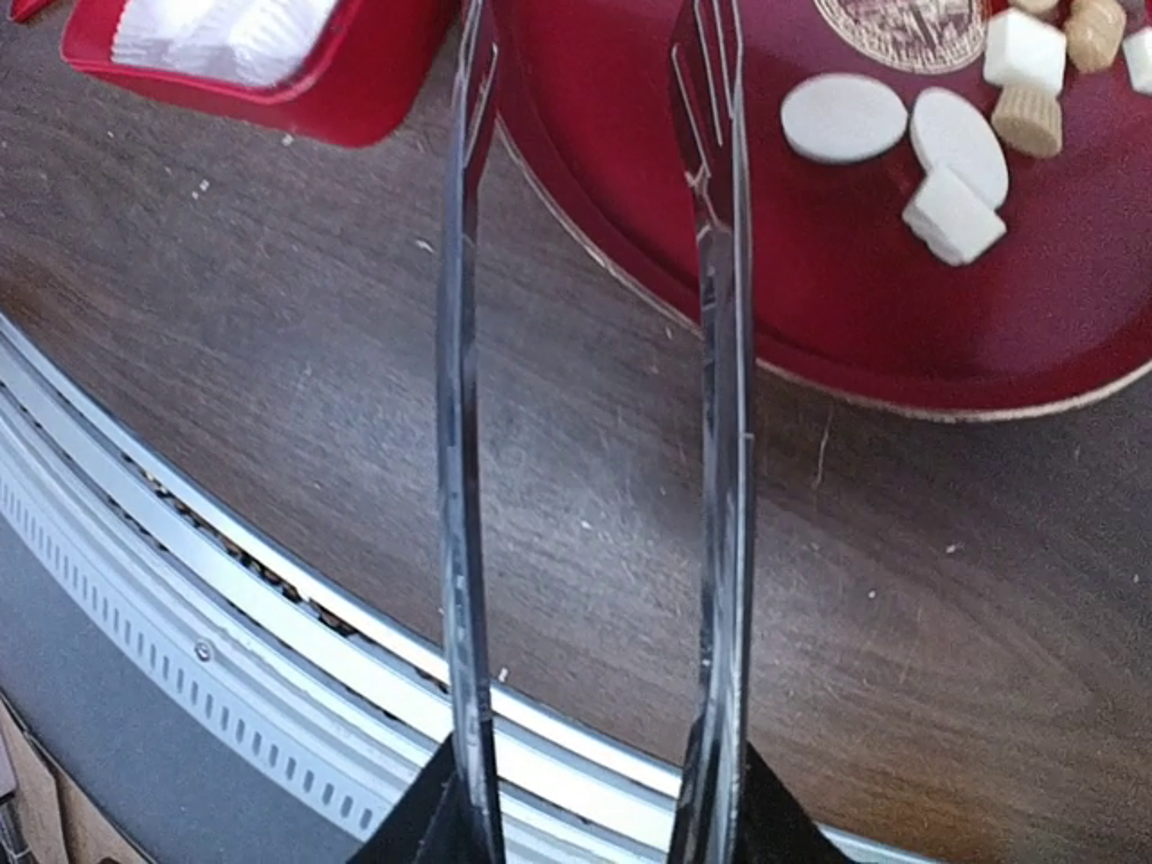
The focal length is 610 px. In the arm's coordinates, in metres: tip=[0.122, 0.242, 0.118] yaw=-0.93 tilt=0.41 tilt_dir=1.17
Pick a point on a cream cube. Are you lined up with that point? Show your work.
Cream cube: pixel (1026, 49)
Spot straight below the gripper: (664, 570)
Offset right in the picture: about 0.129 m
Offset up in the picture: about 0.173 m
Picture right, in the arm's axes = (cos(yaw), sin(yaw)) = (cos(-0.93), sin(-0.93)) = (0.598, -0.802)
Picture up, in the arm's axes = (-sin(yaw), cos(yaw)) = (0.802, 0.598)
Move = offset right * picture right + offset up * picture up = 0.129 * (0.598, -0.802) + 0.173 * (0.802, 0.598) = (0.216, 0.000) m
Target = tip + move = (0.122, 0.242) + (0.216, 0.000) = (0.338, 0.242) m
Distance to move = sqrt(0.216^2 + 0.000^2) = 0.216 m
Lined up (within 0.02 m)? 0.216 >= 0.02, so no
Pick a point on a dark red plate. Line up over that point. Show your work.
Dark red plate: pixel (1037, 328)
Spot straight below the gripper: (664, 570)
Offset right in the picture: about 0.128 m
Offset up in the picture: about 0.080 m
Picture right, in the arm's axes = (cos(yaw), sin(yaw)) = (cos(-0.93), sin(-0.93)) = (0.598, -0.802)
Picture up, in the arm's axes = (-sin(yaw), cos(yaw)) = (0.802, 0.598)
Move = offset right * picture right + offset up * picture up = 0.128 * (0.598, -0.802) + 0.080 * (0.802, 0.598) = (0.141, -0.055) m
Target = tip + move = (0.122, 0.242) + (0.141, -0.055) = (0.263, 0.187) m
Distance to move = sqrt(0.141^2 + (-0.055)^2) = 0.151 m
Lined up before moving (within 0.02 m)? 0.151 >= 0.02, so no
